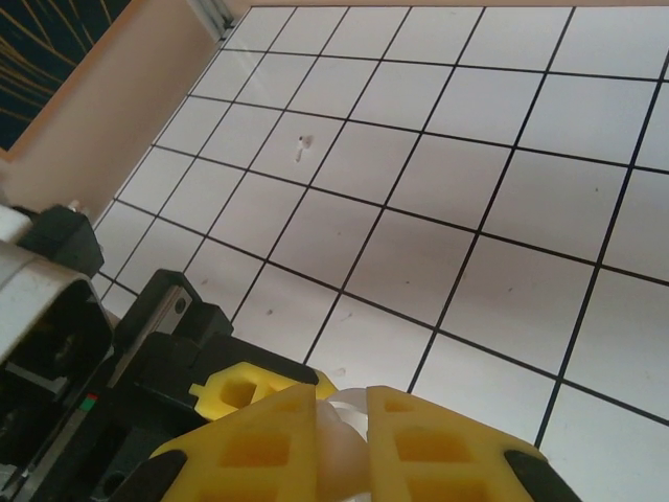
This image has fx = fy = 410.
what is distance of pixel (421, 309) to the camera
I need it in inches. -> about 14.6in
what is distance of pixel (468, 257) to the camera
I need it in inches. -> about 14.8in
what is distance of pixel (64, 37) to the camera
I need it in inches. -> about 22.4in
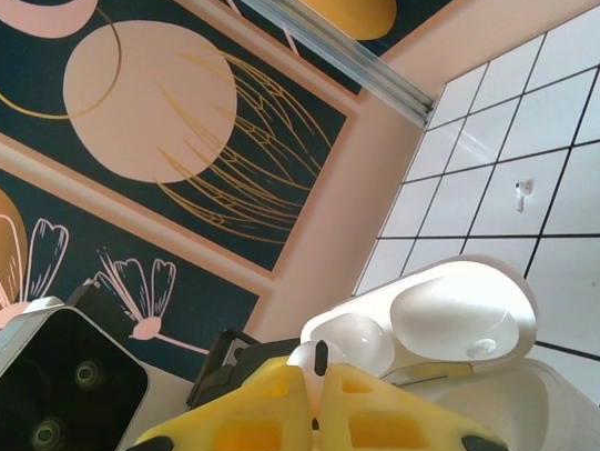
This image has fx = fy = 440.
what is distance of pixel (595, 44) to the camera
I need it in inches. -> about 18.5in
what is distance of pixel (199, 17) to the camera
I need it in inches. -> about 27.6in
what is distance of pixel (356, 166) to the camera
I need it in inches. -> about 30.8in
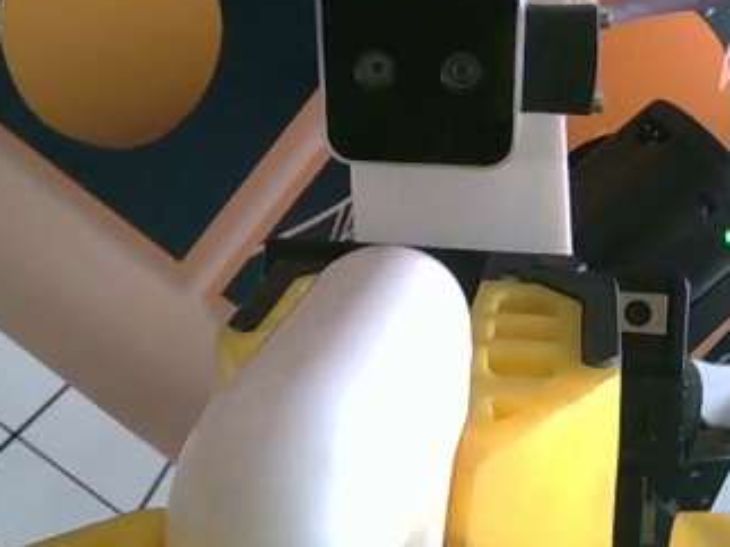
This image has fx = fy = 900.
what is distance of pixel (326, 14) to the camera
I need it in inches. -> about 7.1in
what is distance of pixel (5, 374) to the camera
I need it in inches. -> about 26.5in
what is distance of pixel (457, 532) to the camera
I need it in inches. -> about 4.5in
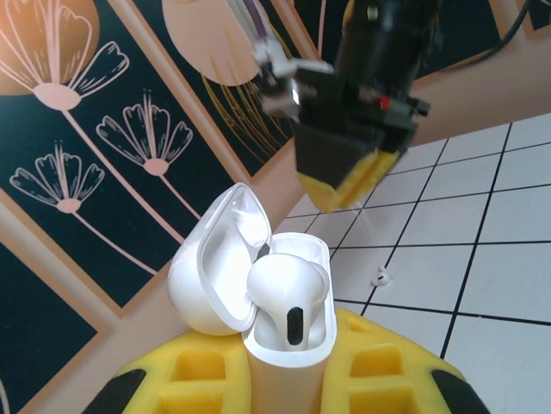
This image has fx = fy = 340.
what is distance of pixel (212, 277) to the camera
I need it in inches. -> about 2.8in
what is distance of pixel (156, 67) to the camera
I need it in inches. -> about 23.7in
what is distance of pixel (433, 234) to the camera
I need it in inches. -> about 17.3in
